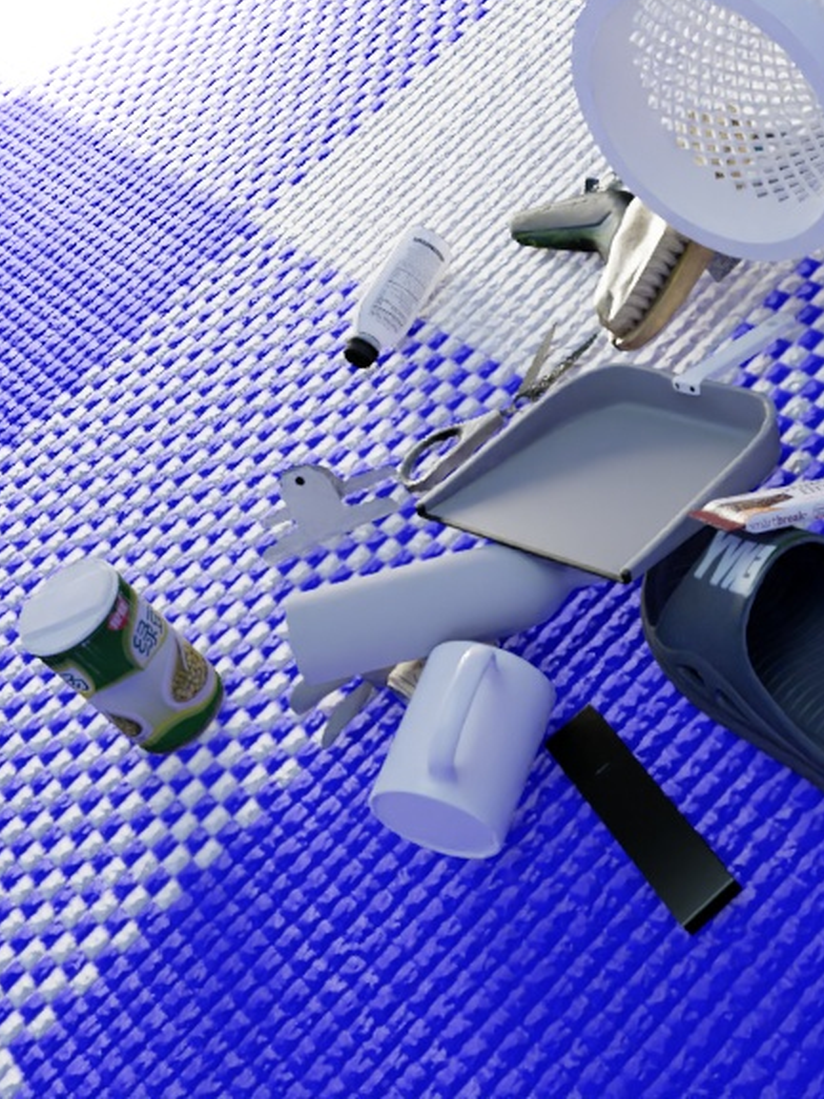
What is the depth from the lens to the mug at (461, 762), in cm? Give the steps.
Opposite edges: (502, 648), (426, 849)
Real size across the view ≈ 11.3 cm
Size in pixels = sqrt((502 - 426)^2 + (849 - 648)^2) = 215 px
Focal length ≈ 1750 px
Depth = focal length * real size / size in pixels = 1750 * 11.3 / 215 = 92.0 cm
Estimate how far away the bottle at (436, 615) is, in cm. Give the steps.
Opposite edges: (293, 660), (589, 574)
Real size across the view ≈ 17.2 cm
Size in pixels = sqrt((589 - 293)^2 + (660 - 574)^2) = 308 px
Depth = focal length * real size / size in pixels = 1750 * 17.2 / 308 = 97.7 cm
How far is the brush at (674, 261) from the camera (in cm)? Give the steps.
Opposite edges: (683, 234), (614, 347)
Real size across the view ≈ 8.5 cm
Size in pixels = sqrt((683 - 614)^2 + (347 - 234)^2) = 132 px
Depth = focal length * real size / size in pixels = 1750 * 8.5 / 132 = 112.7 cm
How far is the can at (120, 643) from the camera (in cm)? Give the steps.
Opposite edges: (40, 582), (208, 726)
Real size across the view ≈ 13.4 cm
Size in pixels = sqrt((208 - 40)^2 + (726 - 582)^2) = 221 px
Depth = focal length * real size / size in pixels = 1750 * 13.4 / 221 = 106.1 cm
